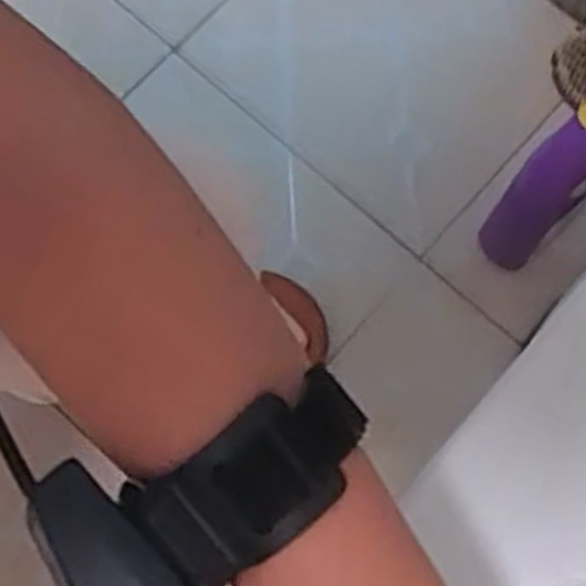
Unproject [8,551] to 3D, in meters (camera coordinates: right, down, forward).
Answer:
(-0.222, 0.202, 0.754)

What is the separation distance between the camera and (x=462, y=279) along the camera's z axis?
31.99 inches

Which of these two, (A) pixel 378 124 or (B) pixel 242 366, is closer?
(B) pixel 242 366

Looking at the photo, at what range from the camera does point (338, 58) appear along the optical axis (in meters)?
0.881

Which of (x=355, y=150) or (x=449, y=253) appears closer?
(x=449, y=253)

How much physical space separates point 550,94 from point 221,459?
0.662 metres

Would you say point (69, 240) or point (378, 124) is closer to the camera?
point (69, 240)

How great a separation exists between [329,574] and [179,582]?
1.67 inches

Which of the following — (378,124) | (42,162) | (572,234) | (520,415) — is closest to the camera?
(42,162)

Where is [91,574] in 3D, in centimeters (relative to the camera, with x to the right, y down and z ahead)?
(-5.7, 8.0, 27.4)

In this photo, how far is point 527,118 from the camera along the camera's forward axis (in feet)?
2.748

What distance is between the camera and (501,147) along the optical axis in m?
0.850

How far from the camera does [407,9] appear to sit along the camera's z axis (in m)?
0.859

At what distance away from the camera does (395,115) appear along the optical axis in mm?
881

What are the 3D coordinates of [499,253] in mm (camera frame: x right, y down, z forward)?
(174, -34, 792)

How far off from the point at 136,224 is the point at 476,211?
22.72 inches

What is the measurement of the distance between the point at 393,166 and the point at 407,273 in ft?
0.397

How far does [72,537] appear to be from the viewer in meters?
0.279

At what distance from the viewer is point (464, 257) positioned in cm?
80.9

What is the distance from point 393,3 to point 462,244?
0.230 meters

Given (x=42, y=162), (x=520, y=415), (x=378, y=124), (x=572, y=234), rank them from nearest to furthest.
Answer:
(x=42, y=162), (x=520, y=415), (x=572, y=234), (x=378, y=124)

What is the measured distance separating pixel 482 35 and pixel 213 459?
67.7 cm

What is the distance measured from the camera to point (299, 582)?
0.272 metres
